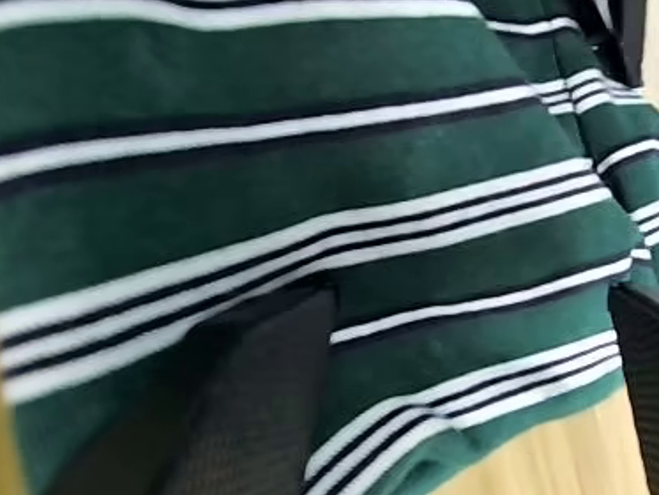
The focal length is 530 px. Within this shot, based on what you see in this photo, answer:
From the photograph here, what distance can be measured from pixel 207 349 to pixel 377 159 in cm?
5.9

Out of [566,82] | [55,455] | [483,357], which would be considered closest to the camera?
[55,455]

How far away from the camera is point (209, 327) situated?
80 millimetres

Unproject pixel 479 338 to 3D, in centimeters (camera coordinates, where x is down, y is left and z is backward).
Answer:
(2.2, -3.5, -12.3)

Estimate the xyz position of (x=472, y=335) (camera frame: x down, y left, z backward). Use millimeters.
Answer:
(21, -34, -122)

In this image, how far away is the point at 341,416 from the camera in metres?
0.106

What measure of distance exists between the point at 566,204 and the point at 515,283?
29 mm

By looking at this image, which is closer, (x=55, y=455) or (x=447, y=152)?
(x=55, y=455)

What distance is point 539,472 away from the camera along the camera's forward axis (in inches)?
6.53

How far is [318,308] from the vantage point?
0.303ft

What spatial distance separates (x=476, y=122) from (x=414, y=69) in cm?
2.0

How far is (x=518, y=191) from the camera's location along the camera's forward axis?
131 millimetres

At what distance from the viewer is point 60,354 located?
0.092 m

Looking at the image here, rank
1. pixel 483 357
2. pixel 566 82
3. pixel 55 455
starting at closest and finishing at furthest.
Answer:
pixel 55 455, pixel 483 357, pixel 566 82

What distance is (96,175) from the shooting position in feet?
0.316

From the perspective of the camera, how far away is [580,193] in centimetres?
14.1

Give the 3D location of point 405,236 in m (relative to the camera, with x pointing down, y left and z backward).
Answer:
(-0.003, -0.017, -0.118)

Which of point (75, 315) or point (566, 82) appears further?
point (566, 82)

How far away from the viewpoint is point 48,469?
88 mm

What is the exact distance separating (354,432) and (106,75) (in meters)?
0.078

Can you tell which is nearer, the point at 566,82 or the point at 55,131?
the point at 55,131

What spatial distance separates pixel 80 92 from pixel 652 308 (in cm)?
9.9

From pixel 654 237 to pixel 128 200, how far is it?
18.0 cm
